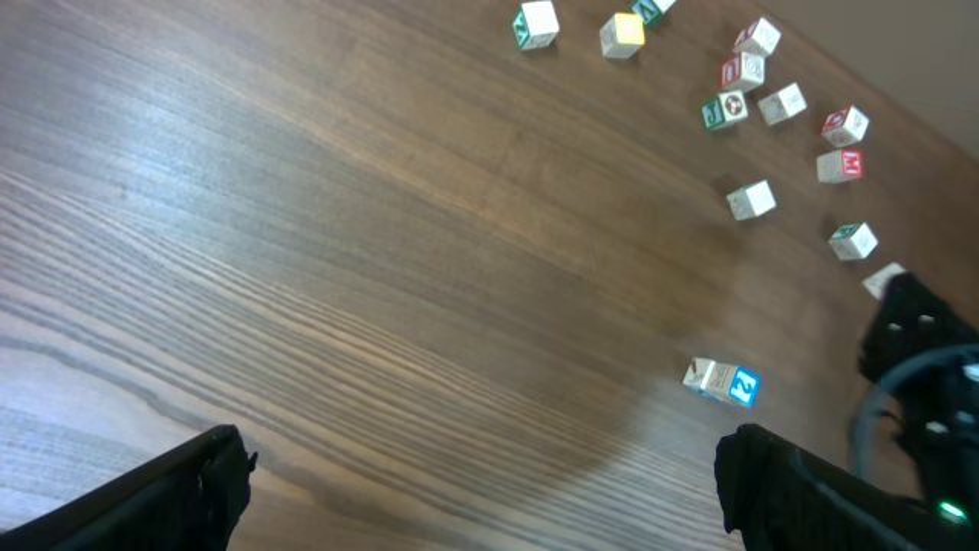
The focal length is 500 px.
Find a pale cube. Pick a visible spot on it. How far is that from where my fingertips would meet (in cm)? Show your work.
Where the fingertips would meet: pixel (485, 452), depth ≈ 9.5 cm
Pale cube: pixel (854, 239), depth ≈ 54.6 cm
Forward = object depth - fingertip depth = 54.6 - 9.5 = 45.1 cm
Right of the fingertips ≈ 40.6 cm
Down from the fingertips ≈ -7.5 cm
Distance = √(forward² + right² + down²) = √(45.1² + 40.6² + (-7.5)²) = 61.1 cm
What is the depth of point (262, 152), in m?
0.405
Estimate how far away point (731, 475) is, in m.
0.095
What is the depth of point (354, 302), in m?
0.417
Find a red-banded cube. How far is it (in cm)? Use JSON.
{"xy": [842, 163], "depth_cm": 55.3}
